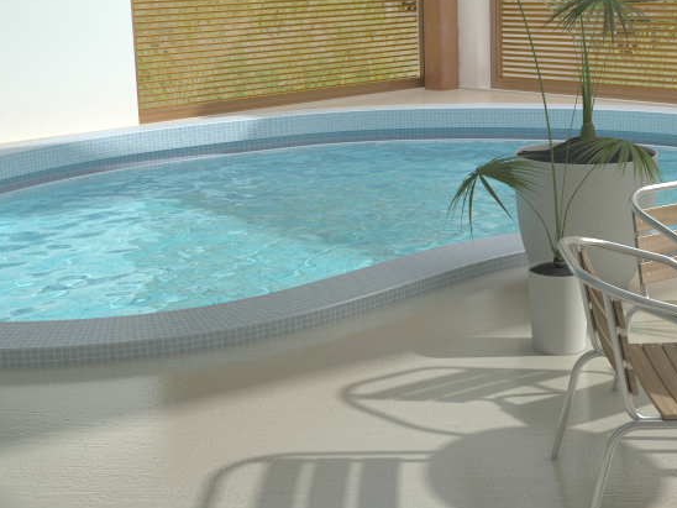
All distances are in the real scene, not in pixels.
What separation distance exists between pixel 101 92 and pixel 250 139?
1.53m

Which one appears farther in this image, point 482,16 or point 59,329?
point 482,16

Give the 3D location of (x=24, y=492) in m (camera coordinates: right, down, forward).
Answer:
(-0.95, 0.72, 3.40)

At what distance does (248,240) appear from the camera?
7.42m

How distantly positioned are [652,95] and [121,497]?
948cm

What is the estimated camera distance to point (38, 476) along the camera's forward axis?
351 cm

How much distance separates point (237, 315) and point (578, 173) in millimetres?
1611

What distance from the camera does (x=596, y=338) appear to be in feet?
10.9

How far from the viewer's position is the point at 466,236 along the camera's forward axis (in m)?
7.29

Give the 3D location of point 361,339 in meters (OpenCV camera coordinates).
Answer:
(0.10, 0.35, 4.62)

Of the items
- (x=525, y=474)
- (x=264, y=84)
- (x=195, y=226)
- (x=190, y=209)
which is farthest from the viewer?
(x=264, y=84)

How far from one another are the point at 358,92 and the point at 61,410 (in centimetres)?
952

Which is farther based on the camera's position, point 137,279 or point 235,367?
point 137,279

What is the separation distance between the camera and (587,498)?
3.21m

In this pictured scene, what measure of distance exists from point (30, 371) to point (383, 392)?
4.70 ft

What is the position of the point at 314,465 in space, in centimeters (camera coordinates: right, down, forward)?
(-7, 66, 350)

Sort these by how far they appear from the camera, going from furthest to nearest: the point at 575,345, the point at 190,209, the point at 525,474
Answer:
the point at 190,209, the point at 575,345, the point at 525,474

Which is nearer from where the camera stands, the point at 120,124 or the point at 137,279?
the point at 137,279

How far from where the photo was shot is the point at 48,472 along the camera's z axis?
353 centimetres

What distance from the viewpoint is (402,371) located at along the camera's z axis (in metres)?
4.25

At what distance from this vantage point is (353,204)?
839cm

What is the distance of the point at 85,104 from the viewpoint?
10.7 m

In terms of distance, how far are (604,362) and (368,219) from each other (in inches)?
149
